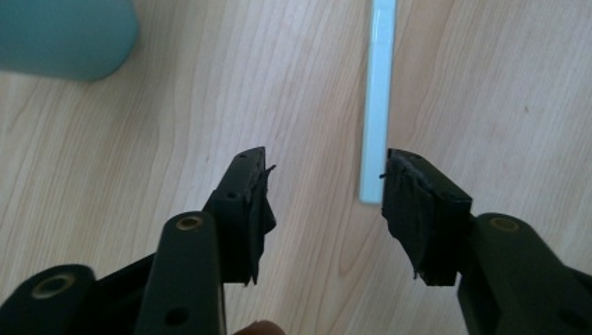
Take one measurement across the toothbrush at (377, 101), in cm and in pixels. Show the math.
Physical size ≈ 1.3 cm
Edge pixels: (364, 101), (388, 102)
Size in pixels = sqrt((388 - 364)^2 + (102 - 101)^2) = 24 px
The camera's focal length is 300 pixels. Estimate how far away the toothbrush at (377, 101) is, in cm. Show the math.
Depth = focal length * physical size / size in pixels = 300 * 1.3 / 24 = 16.2 cm
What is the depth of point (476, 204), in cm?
16.4
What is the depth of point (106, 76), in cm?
18.1
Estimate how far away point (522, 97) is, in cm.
15.7
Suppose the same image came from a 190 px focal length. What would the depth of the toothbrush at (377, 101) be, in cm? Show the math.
Depth = focal length * physical size / size in pixels = 190 * 1.3 / 24 = 10.3 cm
